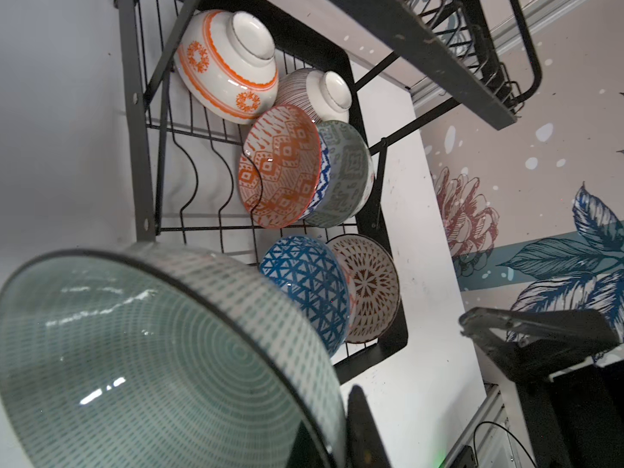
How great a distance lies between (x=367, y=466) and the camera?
2.44 inches

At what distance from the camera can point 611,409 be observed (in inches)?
5.54

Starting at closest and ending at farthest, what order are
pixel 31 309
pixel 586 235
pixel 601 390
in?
pixel 31 309 → pixel 601 390 → pixel 586 235

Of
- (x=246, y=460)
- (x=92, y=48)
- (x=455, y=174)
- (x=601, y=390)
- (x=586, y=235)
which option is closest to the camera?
(x=246, y=460)

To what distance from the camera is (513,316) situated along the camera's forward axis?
146mm

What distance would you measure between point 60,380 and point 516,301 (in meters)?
0.761

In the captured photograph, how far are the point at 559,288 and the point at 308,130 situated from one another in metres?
0.619

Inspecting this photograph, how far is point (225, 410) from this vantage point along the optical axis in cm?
12.5

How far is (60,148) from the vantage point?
24.7 centimetres

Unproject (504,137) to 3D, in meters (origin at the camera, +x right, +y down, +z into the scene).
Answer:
(0.440, -0.206, 0.625)

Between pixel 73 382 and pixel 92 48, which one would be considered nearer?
pixel 73 382

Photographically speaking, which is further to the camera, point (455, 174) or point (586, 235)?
point (455, 174)

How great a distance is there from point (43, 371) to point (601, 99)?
31.23 inches

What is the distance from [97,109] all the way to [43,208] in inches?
3.69

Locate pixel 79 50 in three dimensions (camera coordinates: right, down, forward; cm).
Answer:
(-20.4, -15.2, 27.2)

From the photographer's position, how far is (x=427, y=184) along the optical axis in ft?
2.194

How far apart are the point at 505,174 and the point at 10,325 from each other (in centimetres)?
76.8

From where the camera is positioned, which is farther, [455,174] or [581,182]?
[455,174]

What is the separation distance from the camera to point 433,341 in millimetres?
525

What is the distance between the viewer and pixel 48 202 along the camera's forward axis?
23.5 centimetres

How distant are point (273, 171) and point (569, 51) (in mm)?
645

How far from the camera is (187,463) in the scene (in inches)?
4.68

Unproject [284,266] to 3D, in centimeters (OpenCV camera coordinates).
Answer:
(-2.6, 3.0, 28.8)
